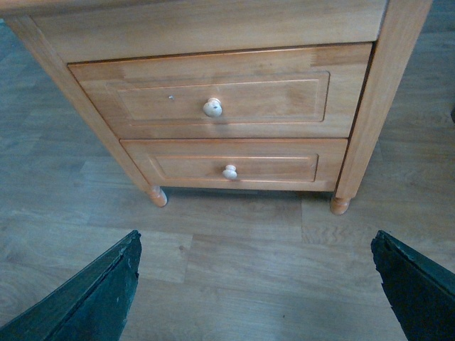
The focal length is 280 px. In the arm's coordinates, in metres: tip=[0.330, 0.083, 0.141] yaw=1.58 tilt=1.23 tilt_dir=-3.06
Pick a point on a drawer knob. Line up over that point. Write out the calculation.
Drawer knob: at (212, 108)
Where the gripper would land: below the picture
Error right in the picture: about -0.054 m
Error up in the picture: about 0.254 m
Picture right, in the arm's axes = (cos(yaw), sin(yaw)) = (cos(1.58), sin(1.58)) = (-0.009, 1.000)
Picture up, in the arm's axes = (-sin(yaw), cos(yaw)) = (-1.000, -0.009)
Move = error right * picture right + error up * picture up = -0.054 * (-0.009, 1.000) + 0.254 * (-1.000, -0.009) = (-0.254, -0.056) m
Target = tip + move = (0.330, 0.083) + (-0.254, -0.056) = (0.076, 0.027) m
Length of the move = sqrt((-0.254)^2 + (-0.056)^2) = 0.260 m
Lined up to begin with (within 0.02 m)? 0.260 >= 0.02, so no
